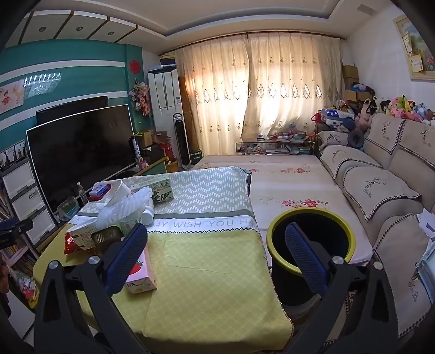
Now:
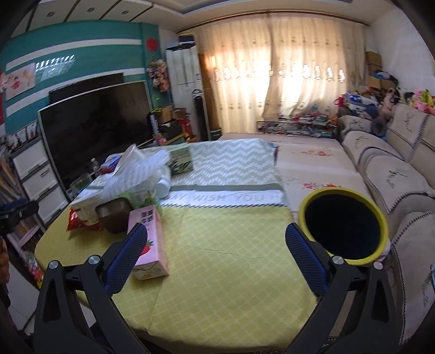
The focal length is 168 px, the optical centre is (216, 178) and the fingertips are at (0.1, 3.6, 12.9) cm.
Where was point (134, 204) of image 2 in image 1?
[124, 231]
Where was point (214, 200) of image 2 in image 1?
[191, 226]
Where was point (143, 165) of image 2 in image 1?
[131, 201]
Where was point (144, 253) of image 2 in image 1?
[136, 271]
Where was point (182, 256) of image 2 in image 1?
[166, 274]
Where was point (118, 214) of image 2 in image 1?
[111, 241]
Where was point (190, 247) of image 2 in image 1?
[173, 266]
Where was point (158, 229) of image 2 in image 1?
[146, 252]
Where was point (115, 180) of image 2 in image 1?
[109, 213]
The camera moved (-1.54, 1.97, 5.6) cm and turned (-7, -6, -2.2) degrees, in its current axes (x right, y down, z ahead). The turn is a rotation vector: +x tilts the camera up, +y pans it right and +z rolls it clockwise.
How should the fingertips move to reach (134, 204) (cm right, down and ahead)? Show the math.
Match in image 1: (124, 231)
Lens distortion: too large to triangulate
Estimated depth ≈ 26.3 cm
Right of the camera ≈ -14.1 cm
Down from the camera ≈ 4.5 cm
From the fingertips = (right, down, depth) - fingertips = (-14.1, 4.5, 26.3) - (0.1, 3.6, 12.9) = (-14.2, 0.9, 13.4) cm
Between the fingers? no
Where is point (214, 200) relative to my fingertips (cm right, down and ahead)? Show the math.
Match in image 1: (191, 226)
Lens distortion: small
Without the rotation = (191, 226) rotated by (7, 6, 2.2) degrees = (208, 203)
Parallax in x = 208 - 214 = -6 px, too small to triangulate
Estimated depth ≈ 32.3 cm
Right of the camera = (x - centre x) · depth / focal length = (214 - 216) · 32.3 / 168 = -0.4 cm
Down from the camera = (y - centre y) · depth / focal length = (200 - 178) · 32.3 / 168 = 4.2 cm
From the fingertips = (right, down, depth) - fingertips = (-0.4, 4.2, 32.3) - (0.1, 3.6, 12.9) = (-0.5, 0.6, 19.4) cm
Between the fingers? no
